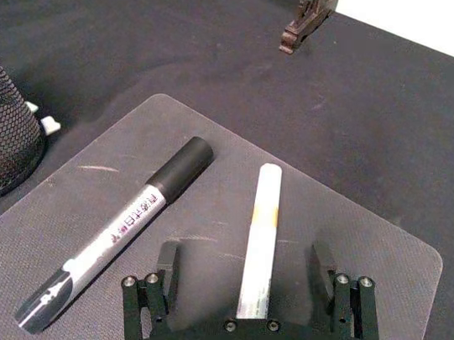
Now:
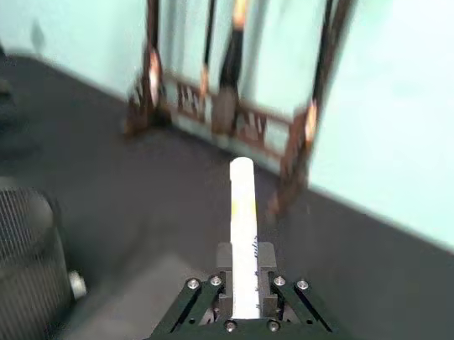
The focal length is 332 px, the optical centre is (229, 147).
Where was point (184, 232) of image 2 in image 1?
[176, 65]
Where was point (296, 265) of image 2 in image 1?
[314, 99]
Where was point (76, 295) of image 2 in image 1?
[48, 131]
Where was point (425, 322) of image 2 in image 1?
out of view
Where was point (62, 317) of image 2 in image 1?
[31, 155]
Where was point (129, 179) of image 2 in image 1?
[111, 10]
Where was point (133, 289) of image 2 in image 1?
[114, 126]
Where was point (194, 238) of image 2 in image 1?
[188, 72]
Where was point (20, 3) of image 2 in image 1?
out of view
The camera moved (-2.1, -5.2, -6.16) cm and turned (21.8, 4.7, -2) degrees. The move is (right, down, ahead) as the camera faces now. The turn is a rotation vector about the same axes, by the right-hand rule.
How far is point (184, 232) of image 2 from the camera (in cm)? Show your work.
Same point in image 1: (176, 65)
Lens distortion: small
Without the rotation = (176, 65) rotated by (-21.8, -4.7, 2) degrees = (149, 191)
Shift in y = 191 - 232 = -41 px
Pixels from centre = 191 - 147 = 44 px
Depth = (focal length × move down - pixels from centre × move ahead) / shift = (332 × (-5.2) - 44 × (-6.16)) / (-41) = (-1726.4 - (-271.04)) / (-41) = -1455.36 / (-41) = 35.5 cm
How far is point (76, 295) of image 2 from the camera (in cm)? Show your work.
Same point in image 1: (48, 131)
Lens distortion: small
Without the rotation = (48, 131) rotated by (-21.8, -4.7, 2) degrees = (-2, 256)
Shift in x = -2 - 76 = -78 px
Pixels from centre = -2 - 229 = -231 px
Depth = (focal length × move right - pixels from centre × move ahead) / shift = (332 × (-2.1) - (-231) × (-6.16)) / (-78) = (-697.2 - 1422.96) / (-78) = -2120.16 / (-78) = 27.2 cm
